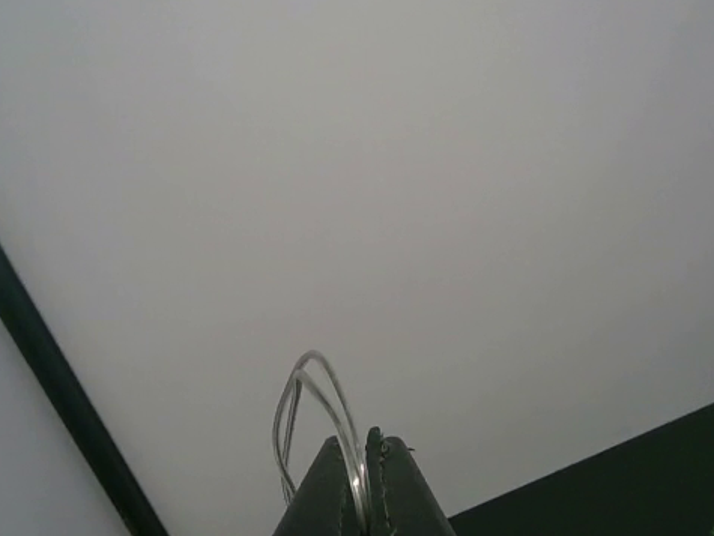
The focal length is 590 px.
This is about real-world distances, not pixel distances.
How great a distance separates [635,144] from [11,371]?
0.772 meters

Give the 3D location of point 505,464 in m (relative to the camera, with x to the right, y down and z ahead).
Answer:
(0.209, 0.277, 0.826)

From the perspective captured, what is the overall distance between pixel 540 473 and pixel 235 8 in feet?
2.380

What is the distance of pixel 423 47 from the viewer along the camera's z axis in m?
0.665

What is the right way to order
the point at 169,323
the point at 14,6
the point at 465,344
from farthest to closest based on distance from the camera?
the point at 465,344 > the point at 169,323 > the point at 14,6

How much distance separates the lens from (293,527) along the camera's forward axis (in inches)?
2.54

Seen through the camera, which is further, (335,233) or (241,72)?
(335,233)

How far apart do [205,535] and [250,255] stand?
15.38 inches

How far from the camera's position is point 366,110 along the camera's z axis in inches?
26.52

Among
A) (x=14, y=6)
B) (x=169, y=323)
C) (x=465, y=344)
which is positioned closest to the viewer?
(x=14, y=6)

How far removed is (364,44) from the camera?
0.655 m

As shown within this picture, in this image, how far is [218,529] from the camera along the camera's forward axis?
0.789 metres

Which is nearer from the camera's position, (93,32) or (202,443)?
(93,32)

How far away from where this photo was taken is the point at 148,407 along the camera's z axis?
73.2cm

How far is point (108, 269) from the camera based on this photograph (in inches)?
26.81

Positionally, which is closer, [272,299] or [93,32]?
[93,32]

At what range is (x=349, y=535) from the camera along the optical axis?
70 mm

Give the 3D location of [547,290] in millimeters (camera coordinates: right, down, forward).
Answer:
(249, 29, 766)

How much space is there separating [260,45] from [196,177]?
162 millimetres

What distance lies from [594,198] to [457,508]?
1.523 feet

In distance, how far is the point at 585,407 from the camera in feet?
2.691

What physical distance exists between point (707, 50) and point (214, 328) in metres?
0.694

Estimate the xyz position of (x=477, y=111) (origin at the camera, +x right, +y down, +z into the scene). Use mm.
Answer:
(142, -184, 692)
